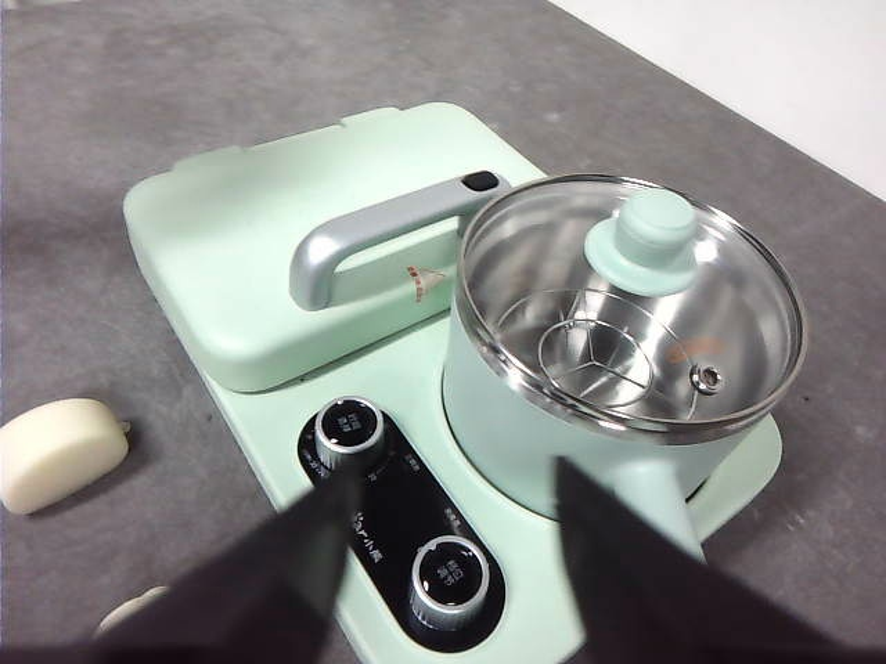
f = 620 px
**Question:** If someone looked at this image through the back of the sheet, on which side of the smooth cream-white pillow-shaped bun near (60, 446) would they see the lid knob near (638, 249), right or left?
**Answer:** left

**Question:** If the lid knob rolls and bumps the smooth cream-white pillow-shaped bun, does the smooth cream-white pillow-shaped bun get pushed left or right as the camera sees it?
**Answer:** left

